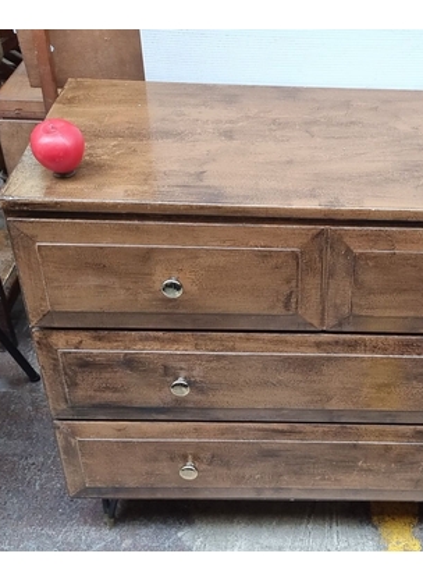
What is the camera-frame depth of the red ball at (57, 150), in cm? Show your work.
Edge pixels: (58, 118), (58, 176)
True size across the view ≈ 9.7 cm
Size in pixels = 176 − 118 = 58 px
Focal length ≈ 730 px
Depth = focal length × true size / size in pixels = 730 × 9.7 / 58 = 122.1 cm
